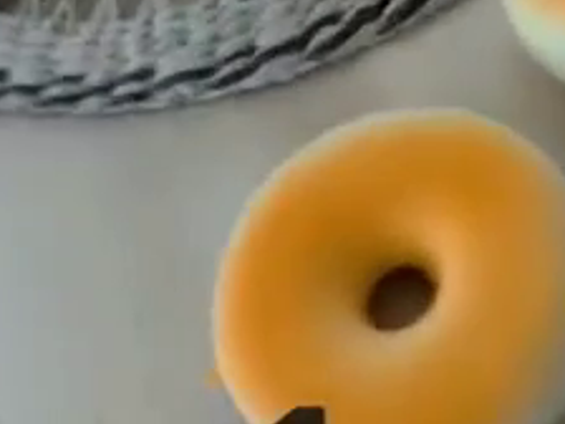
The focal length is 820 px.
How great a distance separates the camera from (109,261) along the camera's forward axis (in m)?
0.23

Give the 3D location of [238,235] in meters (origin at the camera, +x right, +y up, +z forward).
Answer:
(-0.009, -0.006, 0.186)

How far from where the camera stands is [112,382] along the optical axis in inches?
8.36

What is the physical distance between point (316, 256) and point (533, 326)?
0.05 m

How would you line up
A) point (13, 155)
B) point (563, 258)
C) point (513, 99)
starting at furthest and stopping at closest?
1. point (13, 155)
2. point (513, 99)
3. point (563, 258)

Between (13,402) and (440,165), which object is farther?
(13,402)

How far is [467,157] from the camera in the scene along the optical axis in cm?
16.9

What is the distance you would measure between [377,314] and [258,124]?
0.246ft

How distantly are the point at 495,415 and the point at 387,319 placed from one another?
35 millimetres

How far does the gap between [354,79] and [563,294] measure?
0.307 feet

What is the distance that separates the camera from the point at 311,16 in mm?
233

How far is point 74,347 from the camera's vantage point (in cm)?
22.1

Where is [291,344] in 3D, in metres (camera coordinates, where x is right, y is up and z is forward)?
(0.002, -0.027, 0.168)

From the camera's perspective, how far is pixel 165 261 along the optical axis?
22.3 centimetres

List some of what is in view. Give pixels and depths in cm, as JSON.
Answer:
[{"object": "plain orange donut", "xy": [407, 299], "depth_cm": 17.7}]

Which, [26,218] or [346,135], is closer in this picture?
[346,135]

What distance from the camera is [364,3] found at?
0.748 ft

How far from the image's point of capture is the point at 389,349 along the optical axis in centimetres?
16.0
